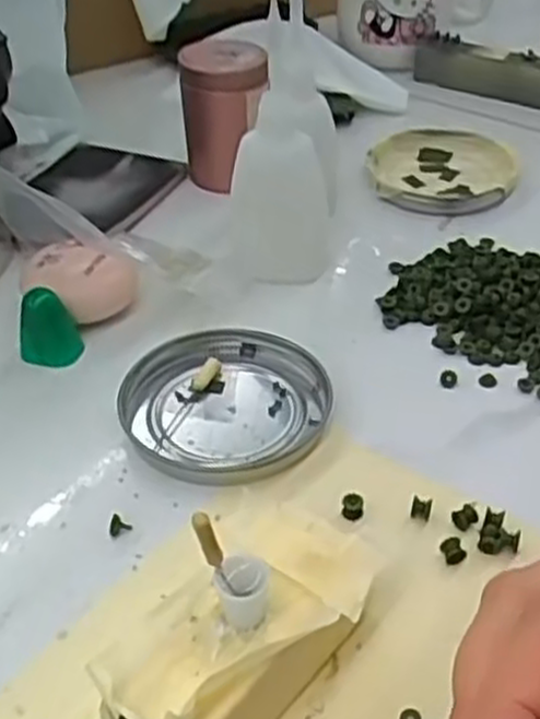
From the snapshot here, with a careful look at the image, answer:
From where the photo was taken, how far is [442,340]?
0.37m

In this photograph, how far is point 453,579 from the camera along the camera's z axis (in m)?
0.27

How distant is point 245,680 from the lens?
215 mm

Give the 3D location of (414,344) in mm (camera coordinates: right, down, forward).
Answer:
(62, -6, 372)

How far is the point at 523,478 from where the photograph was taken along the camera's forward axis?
310 millimetres

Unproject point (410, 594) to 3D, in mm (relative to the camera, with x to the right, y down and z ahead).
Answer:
(45, 76, 272)

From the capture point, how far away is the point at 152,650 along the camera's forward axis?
21.9 cm

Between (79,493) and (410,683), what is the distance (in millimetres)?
135

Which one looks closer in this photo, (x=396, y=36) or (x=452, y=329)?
(x=452, y=329)

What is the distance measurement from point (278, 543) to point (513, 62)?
0.41 metres

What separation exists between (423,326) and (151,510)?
0.15 metres

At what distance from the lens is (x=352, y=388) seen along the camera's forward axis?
35.0 cm

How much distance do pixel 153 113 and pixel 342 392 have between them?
1.062 feet

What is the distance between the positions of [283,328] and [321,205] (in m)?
0.07

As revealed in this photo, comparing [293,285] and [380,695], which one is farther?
[293,285]

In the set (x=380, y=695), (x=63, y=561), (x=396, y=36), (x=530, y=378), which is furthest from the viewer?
(x=396, y=36)

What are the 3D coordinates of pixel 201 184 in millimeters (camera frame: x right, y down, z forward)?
(-36, -94, 486)

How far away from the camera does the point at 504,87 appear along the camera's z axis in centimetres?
56.5

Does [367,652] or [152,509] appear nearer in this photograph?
[367,652]

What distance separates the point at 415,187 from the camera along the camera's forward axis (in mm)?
473

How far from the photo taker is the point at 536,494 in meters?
0.30

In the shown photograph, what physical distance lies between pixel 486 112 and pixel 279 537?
38.8 centimetres

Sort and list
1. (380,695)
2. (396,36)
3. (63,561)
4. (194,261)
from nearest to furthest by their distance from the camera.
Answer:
(380,695) < (63,561) < (194,261) < (396,36)
